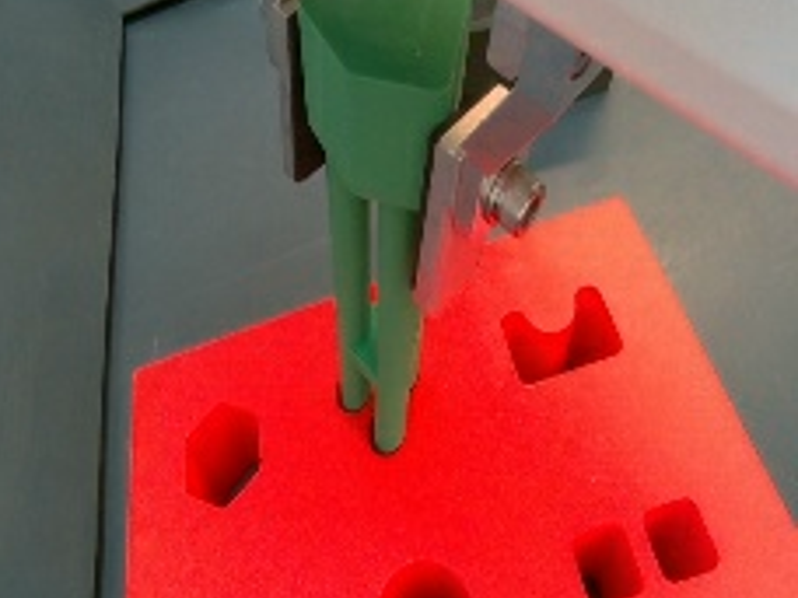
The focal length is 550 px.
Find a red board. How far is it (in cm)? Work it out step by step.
Location: (589, 494)
Endpoints: (134, 484), (768, 484)
Apparent size = 768 - 134 = 634 px
True size ~ 23.3 cm
Distance from the camera = focal length * true size / apparent size = 550 * 23.3 / 634 = 20.2 cm
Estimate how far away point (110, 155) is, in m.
0.389
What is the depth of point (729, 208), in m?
0.288
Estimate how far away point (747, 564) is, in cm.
17.3
